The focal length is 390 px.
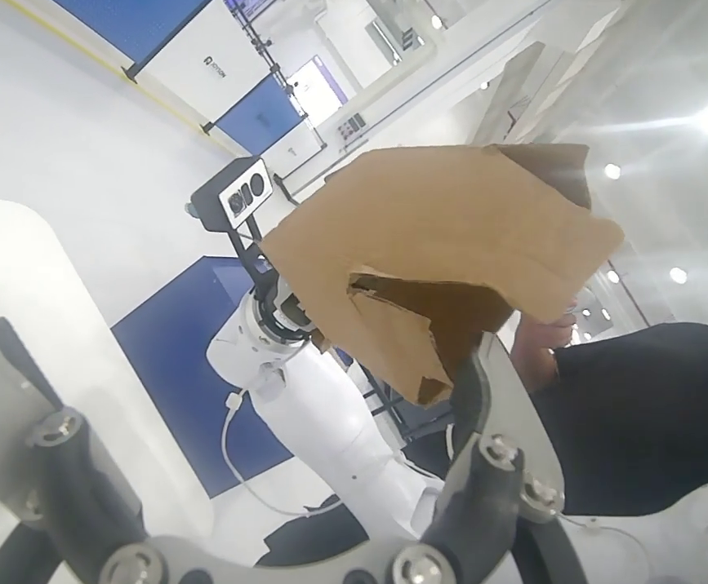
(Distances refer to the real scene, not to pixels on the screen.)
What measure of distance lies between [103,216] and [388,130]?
5257 mm

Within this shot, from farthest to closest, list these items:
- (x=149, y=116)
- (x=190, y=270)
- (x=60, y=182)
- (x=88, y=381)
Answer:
1. (x=149, y=116)
2. (x=60, y=182)
3. (x=190, y=270)
4. (x=88, y=381)

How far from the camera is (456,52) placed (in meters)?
6.09

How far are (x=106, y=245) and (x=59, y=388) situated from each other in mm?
1635

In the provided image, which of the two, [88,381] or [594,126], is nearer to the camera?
[88,381]

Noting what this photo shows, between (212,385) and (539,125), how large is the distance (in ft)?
28.49

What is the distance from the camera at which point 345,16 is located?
659.2cm

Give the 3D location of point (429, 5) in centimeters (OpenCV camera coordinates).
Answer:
(116.2, -441.8, 640.1)

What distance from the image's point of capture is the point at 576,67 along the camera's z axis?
660.6 centimetres

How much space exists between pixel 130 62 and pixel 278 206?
2874 millimetres

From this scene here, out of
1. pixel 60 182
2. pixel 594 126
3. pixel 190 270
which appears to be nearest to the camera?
pixel 190 270

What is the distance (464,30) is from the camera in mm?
6051

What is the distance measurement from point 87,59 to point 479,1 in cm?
568.4

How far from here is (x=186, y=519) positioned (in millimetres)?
494

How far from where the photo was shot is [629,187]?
6790 millimetres

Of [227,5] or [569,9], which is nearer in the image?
[227,5]

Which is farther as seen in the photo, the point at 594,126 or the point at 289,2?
the point at 594,126

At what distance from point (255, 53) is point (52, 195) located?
10.485 feet

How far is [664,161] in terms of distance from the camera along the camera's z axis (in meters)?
6.16

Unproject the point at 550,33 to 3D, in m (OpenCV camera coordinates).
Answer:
(2.756, -3.643, 6.026)

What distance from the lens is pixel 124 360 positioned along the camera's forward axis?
1.822ft

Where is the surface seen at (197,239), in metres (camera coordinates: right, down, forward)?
(-1.163, -0.402, 2.809)

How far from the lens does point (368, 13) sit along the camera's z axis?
21.623 ft
